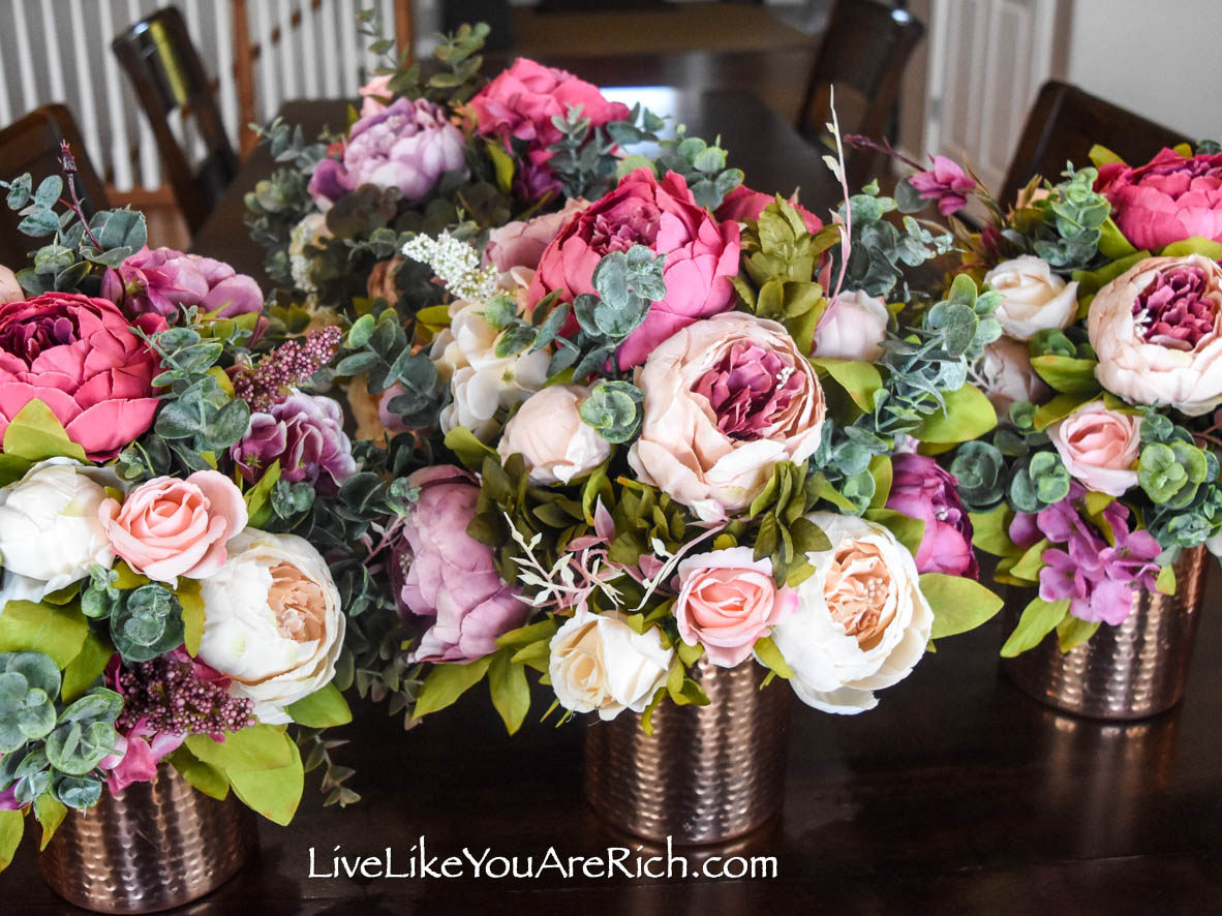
Depth of the hammered copper vase at (695, 761) from the viewer, in inches? Digits only.
45.1
Compute the depth of the pink peony at (54, 370) in camera coordinates. [inches] Digits only.
39.3
Is the copper pot at (1118, 652) in excess of 30 inches from the lens?
Yes.
